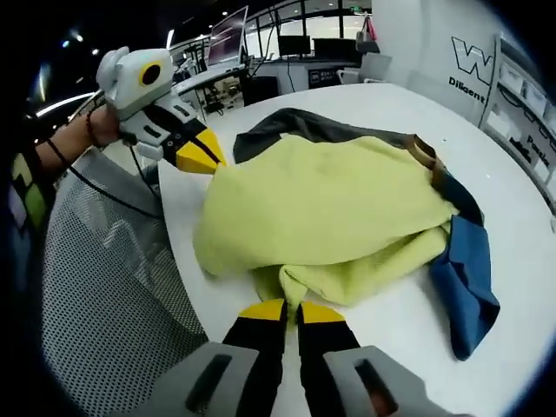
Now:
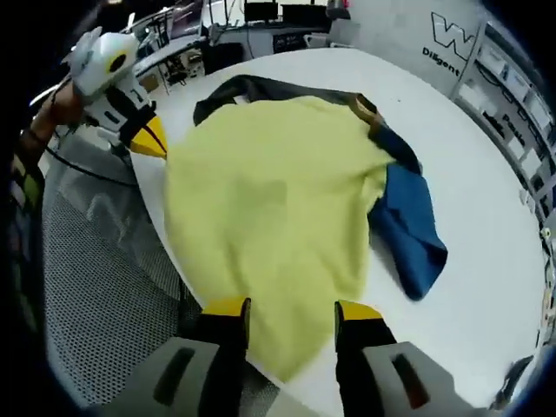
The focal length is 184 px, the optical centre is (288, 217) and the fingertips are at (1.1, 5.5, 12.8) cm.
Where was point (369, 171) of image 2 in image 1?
[434, 223]
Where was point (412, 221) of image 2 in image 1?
[472, 275]
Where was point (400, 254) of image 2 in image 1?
[456, 310]
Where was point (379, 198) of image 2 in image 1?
[442, 251]
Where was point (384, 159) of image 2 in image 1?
[448, 210]
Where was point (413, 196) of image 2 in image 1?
[476, 250]
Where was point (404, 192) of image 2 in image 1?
[467, 245]
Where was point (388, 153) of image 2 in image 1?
[452, 203]
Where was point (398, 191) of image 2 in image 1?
[461, 244]
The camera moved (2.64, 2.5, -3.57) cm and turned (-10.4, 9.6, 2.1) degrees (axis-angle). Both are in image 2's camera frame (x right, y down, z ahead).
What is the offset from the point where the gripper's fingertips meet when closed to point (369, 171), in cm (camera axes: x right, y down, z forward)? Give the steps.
In image 1: (434, 223)
Lens distortion: too large to triangulate
Estimated depth ≈ 21.8 cm
Right of the camera ≈ 10.5 cm
Down from the camera ≈ -6.0 cm
Offset = (right, down, depth) − fingertips = (10.5, -6.0, 21.8) − (1.1, 5.5, 12.8) = (9.4, -11.5, 9.0) cm
Between the fingers? no
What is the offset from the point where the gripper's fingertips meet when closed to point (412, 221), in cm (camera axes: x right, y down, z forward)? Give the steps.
In image 1: (472, 275)
Lens distortion: too large to triangulate
Estimated depth ≈ 17.2 cm
Right of the camera ≈ 13.8 cm
Down from the camera ≈ 0.4 cm
Offset = (right, down, depth) − fingertips = (13.8, 0.4, 17.2) − (1.1, 5.5, 12.8) = (12.7, -5.1, 4.4) cm
Between the fingers? no
